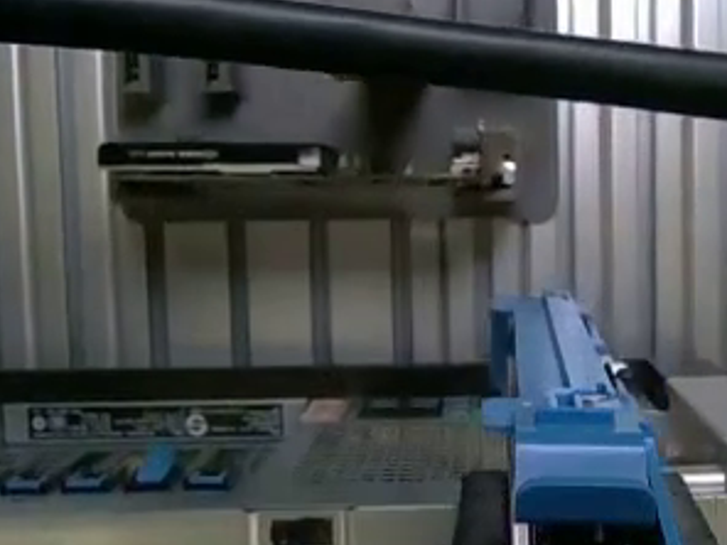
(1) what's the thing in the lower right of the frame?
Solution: blue gripper or mechanical part
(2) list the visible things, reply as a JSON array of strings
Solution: ["blue mechanical part", "black bar across the top", "dark grey panel", "flat black object on the panel's ledge", "ribbed metal wall", "grey metal unit with vents", "dark label with white print", "row of small blue tabs"]
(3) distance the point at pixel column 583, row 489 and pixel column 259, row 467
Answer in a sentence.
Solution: The segment joining the point at pixel column 583, row 489 and pixel column 259, row 467 has a length of 25.3 cm.
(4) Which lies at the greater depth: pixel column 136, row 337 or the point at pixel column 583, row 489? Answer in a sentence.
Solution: As for pixel column 136, row 337 and the point at pixel column 583, row 489, the farther away is pixel column 136, row 337.
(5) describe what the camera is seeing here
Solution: A blue mechanical part sits at the lower right in front of a grey metal unit with vents and a dark label, with a dark panel and ribbed metal wall behind and a black bar across the top.
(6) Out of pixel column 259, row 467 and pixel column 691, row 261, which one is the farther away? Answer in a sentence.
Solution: When pixel column 259, row 467 and pixel column 691, row 261 are compared by camera distance, the farther is pixel column 691, row 261.
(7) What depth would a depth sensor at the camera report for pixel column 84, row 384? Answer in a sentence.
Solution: The depth of pixel column 84, row 384 is 47.3 cm.
